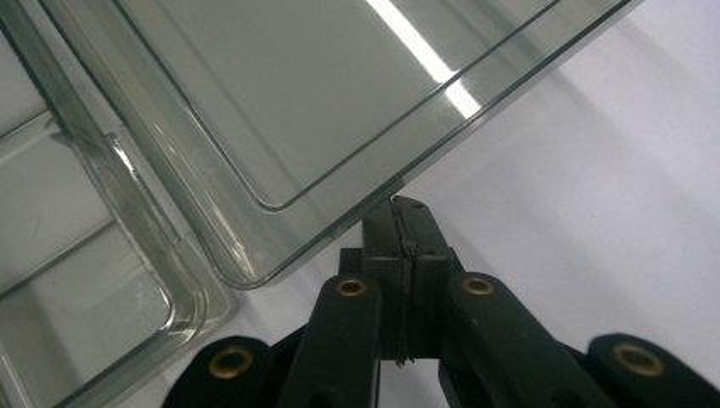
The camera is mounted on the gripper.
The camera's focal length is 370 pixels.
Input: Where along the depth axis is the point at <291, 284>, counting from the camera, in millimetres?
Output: 113 millimetres
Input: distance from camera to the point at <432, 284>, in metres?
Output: 0.078 metres
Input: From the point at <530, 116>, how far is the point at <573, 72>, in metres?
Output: 0.025 metres
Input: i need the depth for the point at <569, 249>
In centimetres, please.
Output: 11.5 centimetres
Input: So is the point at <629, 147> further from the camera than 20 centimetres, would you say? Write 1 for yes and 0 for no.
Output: 0
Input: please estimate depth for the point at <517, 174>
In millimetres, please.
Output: 121 millimetres
